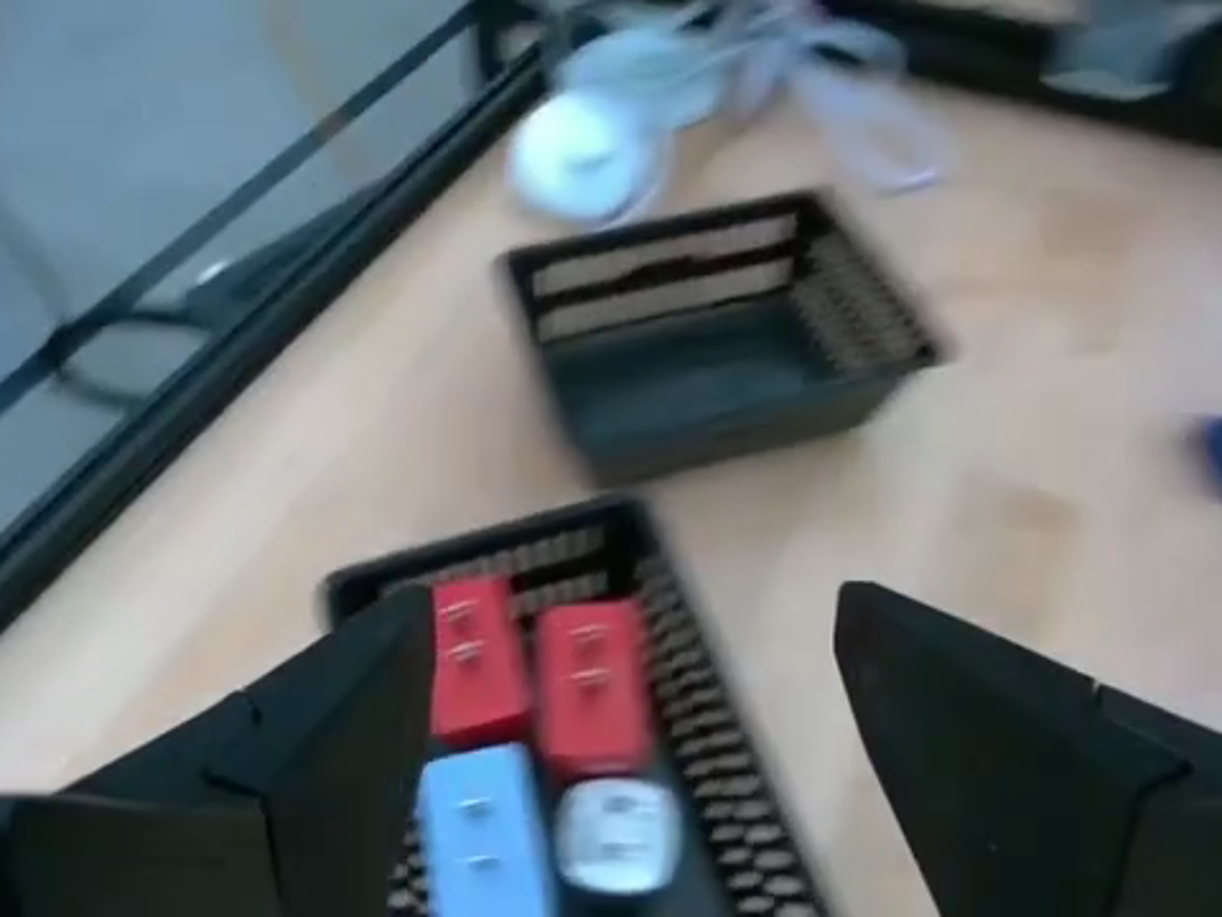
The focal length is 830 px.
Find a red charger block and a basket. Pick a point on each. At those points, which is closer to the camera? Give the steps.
Red charger block: pixel (479, 691), depth ≈ 23.5 cm
Basket: pixel (729, 334), depth ≈ 39.0 cm
Depths: 23.5 < 39.0
Closer to the camera: red charger block
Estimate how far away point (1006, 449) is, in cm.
34.8
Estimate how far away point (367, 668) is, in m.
0.079
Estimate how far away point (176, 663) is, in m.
0.306
